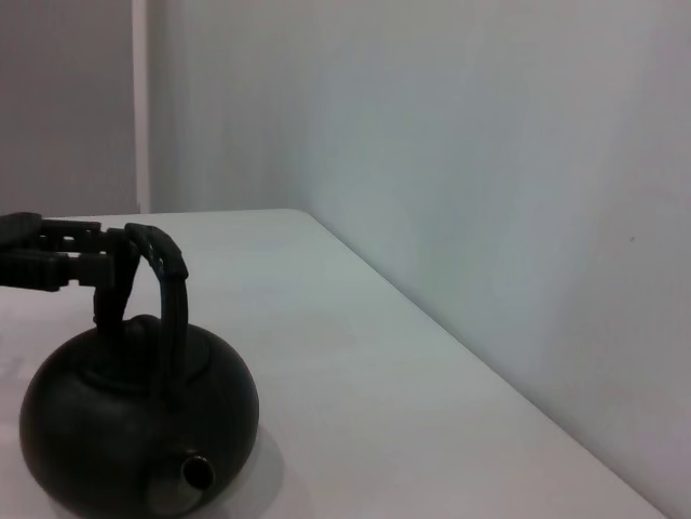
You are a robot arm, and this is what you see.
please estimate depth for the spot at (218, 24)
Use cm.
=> Approx. 101.6 centimeters
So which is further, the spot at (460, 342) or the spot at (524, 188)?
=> The spot at (460, 342)
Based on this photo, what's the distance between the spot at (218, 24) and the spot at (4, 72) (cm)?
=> Approx. 55.2 centimeters
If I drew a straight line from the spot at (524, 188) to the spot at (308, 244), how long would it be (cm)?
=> Approx. 30.2 centimeters
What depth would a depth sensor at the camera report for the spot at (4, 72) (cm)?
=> Approx. 129.6 centimeters
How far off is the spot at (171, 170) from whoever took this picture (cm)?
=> Approx. 137.2 centimeters
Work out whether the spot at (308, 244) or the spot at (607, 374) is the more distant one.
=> The spot at (308, 244)
